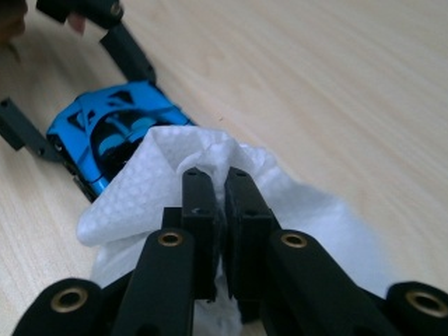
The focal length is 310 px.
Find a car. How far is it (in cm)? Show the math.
Pixel: (97, 130)
Opposite edges: (65, 164), (160, 91)
Apparent size = √((160 - 65)² + (164 - 91)²) = 120 px
Actual size ≈ 6.4 cm
Distance from the camera = focal length · actual size / apparent size = 310 · 6.4 / 120 = 16.5 cm
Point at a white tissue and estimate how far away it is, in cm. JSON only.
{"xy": [122, 217], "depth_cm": 9.3}
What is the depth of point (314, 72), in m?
0.22
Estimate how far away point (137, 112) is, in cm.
16.3
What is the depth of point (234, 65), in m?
0.22
